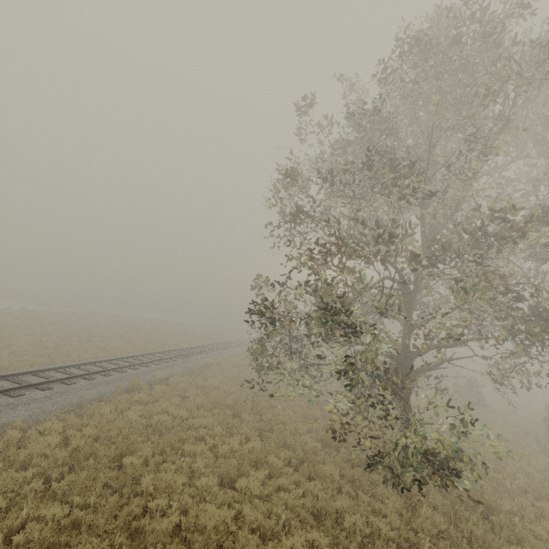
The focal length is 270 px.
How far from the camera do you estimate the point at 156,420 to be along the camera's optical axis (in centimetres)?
1066

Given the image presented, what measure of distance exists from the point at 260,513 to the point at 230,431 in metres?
4.51

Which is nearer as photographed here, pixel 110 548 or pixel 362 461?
pixel 110 548

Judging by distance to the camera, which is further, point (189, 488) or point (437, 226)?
point (437, 226)

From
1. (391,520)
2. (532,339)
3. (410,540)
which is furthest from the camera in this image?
(532,339)

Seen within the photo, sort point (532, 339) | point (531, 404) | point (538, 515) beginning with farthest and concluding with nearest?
1. point (531, 404)
2. point (538, 515)
3. point (532, 339)

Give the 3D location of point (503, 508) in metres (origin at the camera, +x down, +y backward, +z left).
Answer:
(7.51, -8.82, -7.35)

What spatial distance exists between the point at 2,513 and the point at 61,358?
1264 centimetres

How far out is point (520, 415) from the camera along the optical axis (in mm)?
23969

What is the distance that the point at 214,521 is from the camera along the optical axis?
592 cm

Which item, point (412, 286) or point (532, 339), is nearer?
point (532, 339)

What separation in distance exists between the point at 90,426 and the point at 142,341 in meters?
18.0

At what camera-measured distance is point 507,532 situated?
768 centimetres

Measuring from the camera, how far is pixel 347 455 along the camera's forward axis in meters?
10.9

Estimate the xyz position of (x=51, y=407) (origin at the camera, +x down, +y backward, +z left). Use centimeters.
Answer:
(490, -1015, 823)

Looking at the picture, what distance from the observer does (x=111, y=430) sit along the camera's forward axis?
941cm

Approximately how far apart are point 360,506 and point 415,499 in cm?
160

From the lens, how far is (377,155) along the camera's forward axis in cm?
843

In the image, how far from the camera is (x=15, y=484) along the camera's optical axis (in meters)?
6.66

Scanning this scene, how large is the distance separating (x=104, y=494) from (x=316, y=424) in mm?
9293

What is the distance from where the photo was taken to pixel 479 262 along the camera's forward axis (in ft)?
22.3

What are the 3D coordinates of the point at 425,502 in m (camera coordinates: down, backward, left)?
(6.95, -8.38, -4.62)
